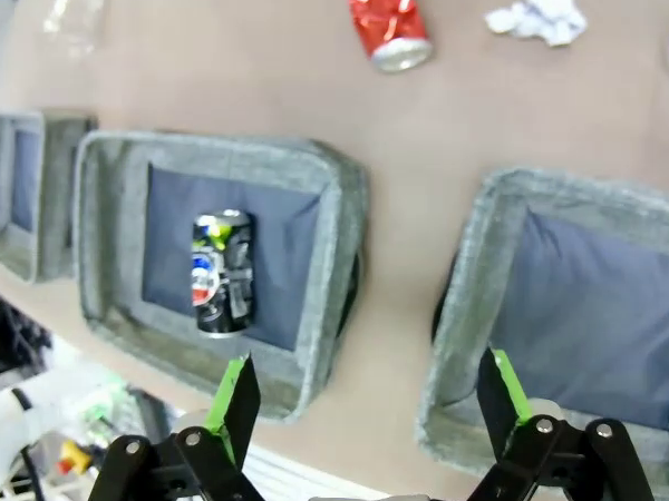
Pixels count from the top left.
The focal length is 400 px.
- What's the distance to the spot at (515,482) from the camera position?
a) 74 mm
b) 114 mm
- a) 74 mm
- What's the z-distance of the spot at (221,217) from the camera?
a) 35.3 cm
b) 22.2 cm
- a) 35.3 cm
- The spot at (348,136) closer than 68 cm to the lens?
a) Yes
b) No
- a) Yes
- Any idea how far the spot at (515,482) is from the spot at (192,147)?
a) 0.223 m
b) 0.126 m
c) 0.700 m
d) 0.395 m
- d) 0.395 m
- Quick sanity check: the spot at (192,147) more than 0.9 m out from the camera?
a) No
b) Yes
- a) No
